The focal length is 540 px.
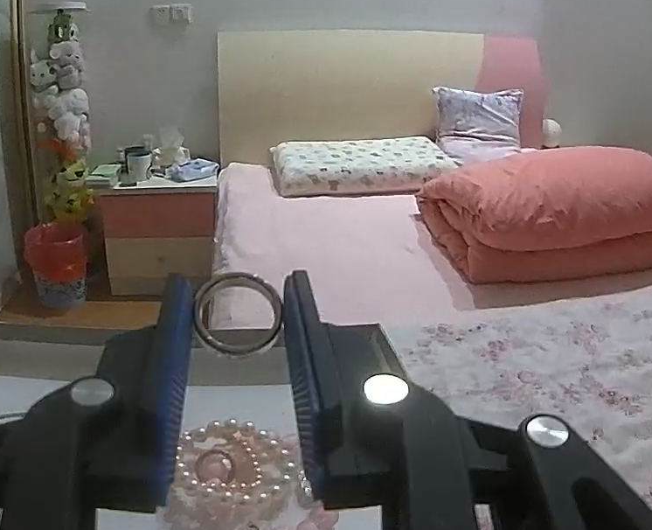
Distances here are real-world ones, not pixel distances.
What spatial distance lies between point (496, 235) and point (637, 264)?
44.5cm

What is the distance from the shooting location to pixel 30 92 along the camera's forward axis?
1.92m

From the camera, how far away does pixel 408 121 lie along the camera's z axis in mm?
2244

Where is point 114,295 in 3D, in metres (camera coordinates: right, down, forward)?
(-0.839, 0.141, 2.052)

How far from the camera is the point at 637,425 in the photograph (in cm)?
32.0

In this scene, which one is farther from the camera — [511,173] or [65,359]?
[511,173]

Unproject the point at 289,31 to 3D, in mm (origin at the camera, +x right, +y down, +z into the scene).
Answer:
(-136, -971, 2094)

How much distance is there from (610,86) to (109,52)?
8.135 ft

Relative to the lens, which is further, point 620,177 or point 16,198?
point 16,198

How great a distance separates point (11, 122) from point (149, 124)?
1.989 feet

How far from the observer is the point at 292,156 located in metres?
1.96

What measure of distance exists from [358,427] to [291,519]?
21.3 cm

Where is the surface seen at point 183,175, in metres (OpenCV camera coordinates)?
(-0.545, -0.340, 1.999)

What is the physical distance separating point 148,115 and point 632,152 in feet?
6.10

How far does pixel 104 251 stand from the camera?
208.0 cm

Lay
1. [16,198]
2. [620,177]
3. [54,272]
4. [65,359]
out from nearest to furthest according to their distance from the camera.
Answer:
[65,359] < [620,177] < [54,272] < [16,198]

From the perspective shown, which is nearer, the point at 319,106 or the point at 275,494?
the point at 275,494

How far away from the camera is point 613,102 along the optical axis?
2.47 meters

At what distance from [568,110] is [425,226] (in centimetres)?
140.6

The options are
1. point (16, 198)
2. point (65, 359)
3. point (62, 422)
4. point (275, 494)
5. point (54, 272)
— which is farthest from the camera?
point (16, 198)

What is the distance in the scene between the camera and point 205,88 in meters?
2.13

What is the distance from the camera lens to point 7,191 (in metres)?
1.92

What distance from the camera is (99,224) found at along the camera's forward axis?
205.2 centimetres
